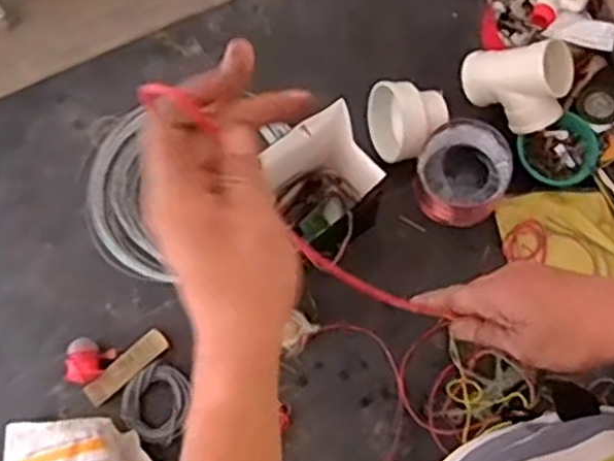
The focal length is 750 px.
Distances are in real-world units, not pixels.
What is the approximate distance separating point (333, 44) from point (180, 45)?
34.4 centimetres

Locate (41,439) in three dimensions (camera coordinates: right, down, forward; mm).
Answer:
(-478, 382, 1455)

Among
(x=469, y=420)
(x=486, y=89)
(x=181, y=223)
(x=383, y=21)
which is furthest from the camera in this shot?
(x=383, y=21)

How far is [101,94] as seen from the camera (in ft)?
5.723

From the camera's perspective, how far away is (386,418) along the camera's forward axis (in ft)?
4.863

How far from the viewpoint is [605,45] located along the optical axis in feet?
5.001

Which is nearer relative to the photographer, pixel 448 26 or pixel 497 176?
pixel 497 176

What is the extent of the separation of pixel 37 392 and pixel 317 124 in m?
0.814

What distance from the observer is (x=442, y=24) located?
178.1cm

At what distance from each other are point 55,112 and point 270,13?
524mm

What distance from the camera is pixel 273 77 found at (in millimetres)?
1785

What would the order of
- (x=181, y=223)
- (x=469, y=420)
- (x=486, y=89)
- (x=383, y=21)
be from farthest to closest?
(x=383, y=21)
(x=486, y=89)
(x=469, y=420)
(x=181, y=223)

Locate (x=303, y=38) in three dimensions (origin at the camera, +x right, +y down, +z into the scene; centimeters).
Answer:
(-0.5, -44.5, 176.3)

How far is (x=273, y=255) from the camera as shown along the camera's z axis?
1.299 feet

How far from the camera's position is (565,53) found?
147.2cm

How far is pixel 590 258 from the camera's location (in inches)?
59.86

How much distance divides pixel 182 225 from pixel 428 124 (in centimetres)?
120.3

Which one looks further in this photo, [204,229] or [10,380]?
[10,380]

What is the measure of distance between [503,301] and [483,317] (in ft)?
0.060

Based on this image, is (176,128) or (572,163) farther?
(572,163)

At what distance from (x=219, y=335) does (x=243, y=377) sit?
26mm

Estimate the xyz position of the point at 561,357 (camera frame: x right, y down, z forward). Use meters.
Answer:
(0.168, 0.084, 0.481)

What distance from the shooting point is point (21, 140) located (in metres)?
1.746
